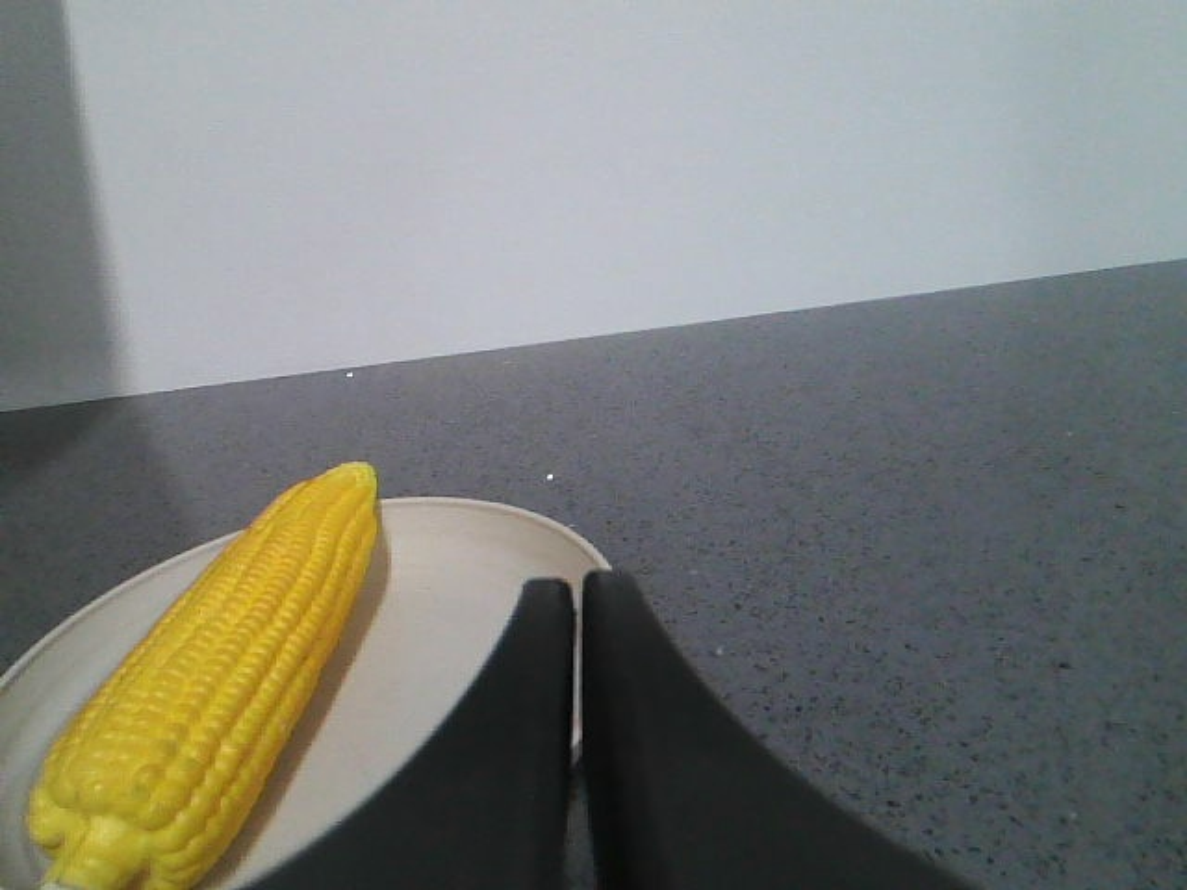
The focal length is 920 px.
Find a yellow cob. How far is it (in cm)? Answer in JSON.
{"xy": [151, 783], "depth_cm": 21.5}
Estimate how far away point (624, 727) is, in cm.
7.9
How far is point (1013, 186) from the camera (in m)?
0.620
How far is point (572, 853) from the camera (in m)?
0.239
